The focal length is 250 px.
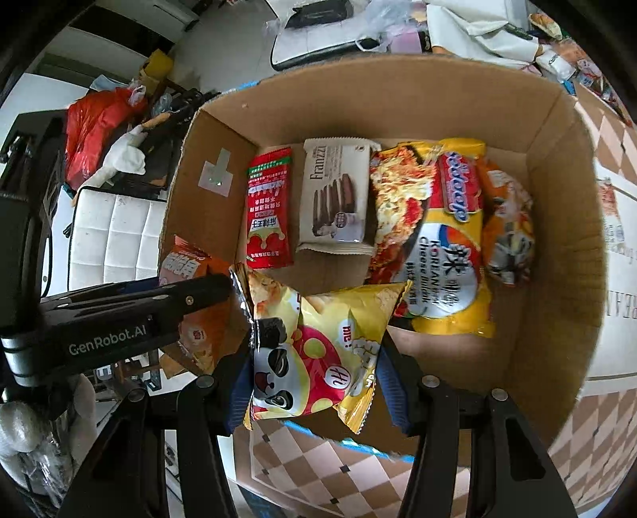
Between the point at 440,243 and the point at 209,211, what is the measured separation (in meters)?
0.222

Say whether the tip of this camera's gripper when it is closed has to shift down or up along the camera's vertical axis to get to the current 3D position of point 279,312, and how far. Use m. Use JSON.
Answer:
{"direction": "up", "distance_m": 0.020}

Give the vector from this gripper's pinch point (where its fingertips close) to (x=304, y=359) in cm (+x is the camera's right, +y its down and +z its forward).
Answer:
(-0.6, -0.1, -3.5)

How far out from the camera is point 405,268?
0.175 m

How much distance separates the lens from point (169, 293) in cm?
10.1

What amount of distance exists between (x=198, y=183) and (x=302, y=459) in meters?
0.354

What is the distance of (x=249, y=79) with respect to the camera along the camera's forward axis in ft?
4.001

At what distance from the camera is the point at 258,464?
0.287m

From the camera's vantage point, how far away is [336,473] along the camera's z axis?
0.236 meters

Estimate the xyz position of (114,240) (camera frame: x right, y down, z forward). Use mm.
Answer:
(-679, -106, 620)

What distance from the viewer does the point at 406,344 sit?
20.4 cm

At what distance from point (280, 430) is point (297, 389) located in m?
0.241

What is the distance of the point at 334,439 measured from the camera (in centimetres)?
11.9

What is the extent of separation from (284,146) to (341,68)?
0.141 m

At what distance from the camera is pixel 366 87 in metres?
0.144

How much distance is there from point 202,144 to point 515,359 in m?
0.364

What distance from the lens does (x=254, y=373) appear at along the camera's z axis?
0.092 m

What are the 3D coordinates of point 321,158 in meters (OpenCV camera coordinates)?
(0.004, -0.103, 0.209)

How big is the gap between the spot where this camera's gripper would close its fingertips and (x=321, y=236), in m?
0.106

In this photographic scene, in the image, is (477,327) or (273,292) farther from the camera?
(477,327)

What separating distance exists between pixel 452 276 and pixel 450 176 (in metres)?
0.076

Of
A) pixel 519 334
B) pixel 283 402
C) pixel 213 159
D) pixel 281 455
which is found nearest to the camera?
pixel 283 402

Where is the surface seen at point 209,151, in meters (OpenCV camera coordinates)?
(-0.112, -0.126, 0.219)

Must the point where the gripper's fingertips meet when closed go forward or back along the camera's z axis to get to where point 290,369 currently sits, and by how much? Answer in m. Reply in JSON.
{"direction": "back", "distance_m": 0.036}

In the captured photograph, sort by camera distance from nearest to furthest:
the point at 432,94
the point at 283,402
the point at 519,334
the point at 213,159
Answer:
the point at 283,402 < the point at 432,94 < the point at 519,334 < the point at 213,159

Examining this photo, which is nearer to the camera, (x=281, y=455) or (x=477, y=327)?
(x=477, y=327)

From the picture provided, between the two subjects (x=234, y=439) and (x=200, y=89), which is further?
(x=200, y=89)
